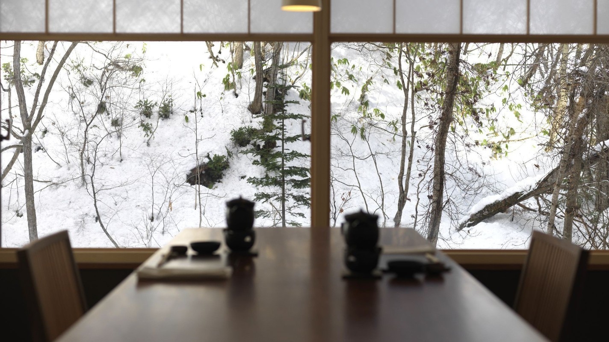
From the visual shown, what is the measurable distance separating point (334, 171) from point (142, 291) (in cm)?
404

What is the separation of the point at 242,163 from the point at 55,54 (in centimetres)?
203

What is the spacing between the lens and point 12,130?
17.0 ft

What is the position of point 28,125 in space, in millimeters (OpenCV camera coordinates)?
(-2521, -417, 5246)

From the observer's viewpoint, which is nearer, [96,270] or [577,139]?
[96,270]

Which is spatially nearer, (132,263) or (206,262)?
(206,262)

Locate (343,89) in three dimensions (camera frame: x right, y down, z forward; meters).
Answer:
(0.38, -0.78, 5.52)

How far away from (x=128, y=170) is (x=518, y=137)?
3743 millimetres

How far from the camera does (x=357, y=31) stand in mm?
3057

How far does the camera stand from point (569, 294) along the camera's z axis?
5.64 ft

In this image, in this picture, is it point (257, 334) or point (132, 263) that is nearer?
point (257, 334)

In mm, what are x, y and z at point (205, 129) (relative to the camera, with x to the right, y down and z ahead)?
(-974, -412, 5660)

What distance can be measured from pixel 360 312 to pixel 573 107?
173 inches

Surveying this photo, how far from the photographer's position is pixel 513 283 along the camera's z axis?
3.09 meters

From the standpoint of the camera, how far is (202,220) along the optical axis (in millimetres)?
5574

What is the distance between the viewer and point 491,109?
5.34 m

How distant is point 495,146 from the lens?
547 cm

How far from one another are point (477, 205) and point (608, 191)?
1105 mm

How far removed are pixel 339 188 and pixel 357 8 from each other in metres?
2.64

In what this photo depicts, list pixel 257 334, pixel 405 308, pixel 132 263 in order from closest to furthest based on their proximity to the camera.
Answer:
pixel 257 334, pixel 405 308, pixel 132 263

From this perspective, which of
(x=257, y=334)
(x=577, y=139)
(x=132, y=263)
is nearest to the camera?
(x=257, y=334)

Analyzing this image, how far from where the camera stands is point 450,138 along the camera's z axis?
17.2 ft

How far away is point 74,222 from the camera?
5555mm
